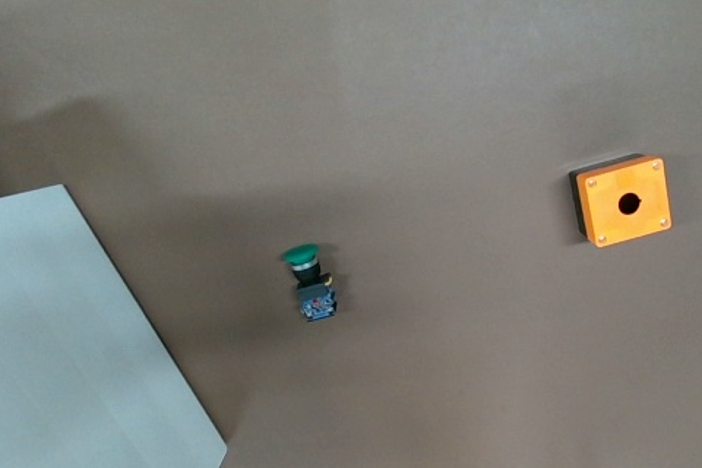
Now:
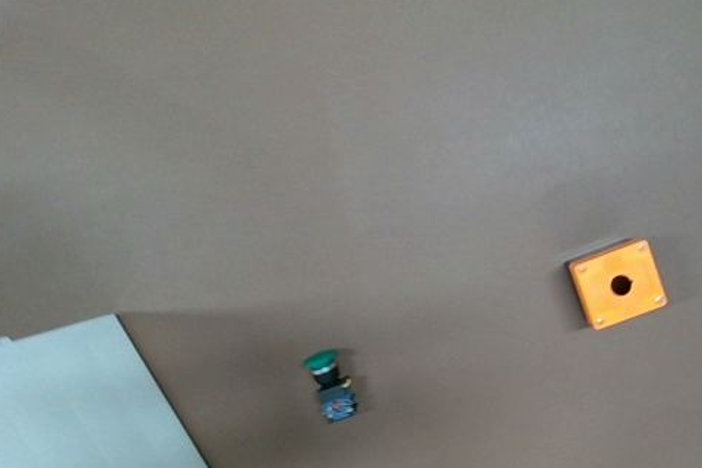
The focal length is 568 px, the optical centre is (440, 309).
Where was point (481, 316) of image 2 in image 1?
[476, 221]
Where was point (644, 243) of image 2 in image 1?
[659, 161]
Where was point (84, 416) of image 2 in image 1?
[38, 299]
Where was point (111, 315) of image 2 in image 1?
[60, 185]
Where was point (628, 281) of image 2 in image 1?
[636, 200]
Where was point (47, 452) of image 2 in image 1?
[1, 339]
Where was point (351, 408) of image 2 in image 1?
[331, 308]
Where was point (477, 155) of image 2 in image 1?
[492, 41]
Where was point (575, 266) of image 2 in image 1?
[585, 179]
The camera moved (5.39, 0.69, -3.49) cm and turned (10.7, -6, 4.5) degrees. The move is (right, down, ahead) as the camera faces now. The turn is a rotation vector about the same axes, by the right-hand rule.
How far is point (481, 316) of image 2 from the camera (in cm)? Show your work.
Same point in image 1: (476, 221)
Lens distortion: small
With the camera's turn undone = (476, 221) rotated by (-10.7, 6, -4.5) degrees = (533, 322)
Shift in x = 533 - 481 = 52 px
Pixels from centre = 533 - 440 = 93 px
Depth = (focal length × move right - pixels from centre × move ahead) / shift = (568 × 5.39 - 93 × (-3.49)) / 52 = (3061.52 - (-324.57)) / 52 = 3386.09 / 52 = 65.1 cm
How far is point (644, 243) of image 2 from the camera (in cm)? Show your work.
Same point in image 1: (659, 161)
Lens distortion: small
With the camera's turn undone = (659, 161) rotated by (-10.7, 6, -4.5) degrees = (713, 247)
Shift in x = 713 - 644 = 69 px
Pixels from centre = 713 - 440 = 273 px
Depth = (focal length × move right - pixels from centre × move ahead) / shift = (568 × 5.39 - 273 × (-3.49)) / 69 = (3061.52 - (-952.77)) / 69 = 4014.29 / 69 = 58.2 cm
